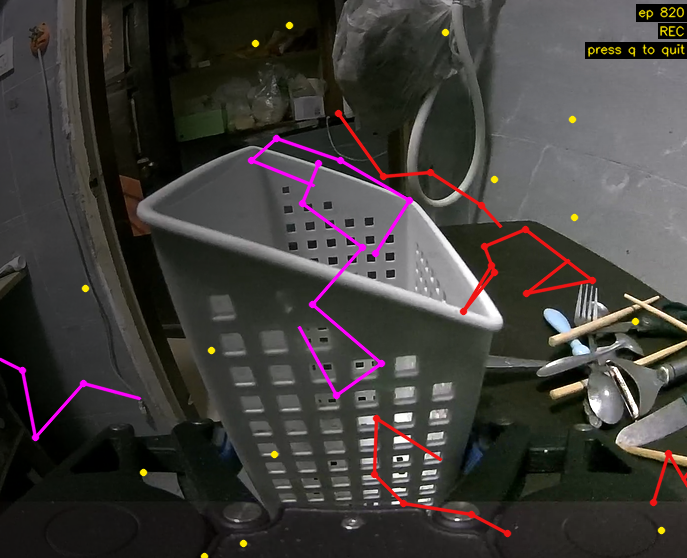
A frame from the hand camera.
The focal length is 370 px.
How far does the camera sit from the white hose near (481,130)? Maybe 66.0 centimetres.
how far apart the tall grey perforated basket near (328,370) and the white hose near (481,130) ~71.1 centimetres
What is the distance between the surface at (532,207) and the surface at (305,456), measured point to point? About 64.7 centimetres apart.
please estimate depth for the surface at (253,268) Somewhere near 7.4 centimetres.
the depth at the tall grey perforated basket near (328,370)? Depth: 8.6 centimetres.
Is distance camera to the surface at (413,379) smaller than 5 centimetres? No.
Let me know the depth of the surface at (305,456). Roughly 10.2 centimetres from the viewpoint.
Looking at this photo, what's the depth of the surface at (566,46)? The camera is 41.6 centimetres from the surface at (566,46).
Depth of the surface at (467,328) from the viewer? Looks like 7.9 centimetres.
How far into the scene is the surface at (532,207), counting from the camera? Looks like 60.9 centimetres.
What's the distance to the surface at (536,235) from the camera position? The surface at (536,235) sits about 52.7 centimetres away.
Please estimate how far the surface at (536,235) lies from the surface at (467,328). About 53.3 centimetres apart.
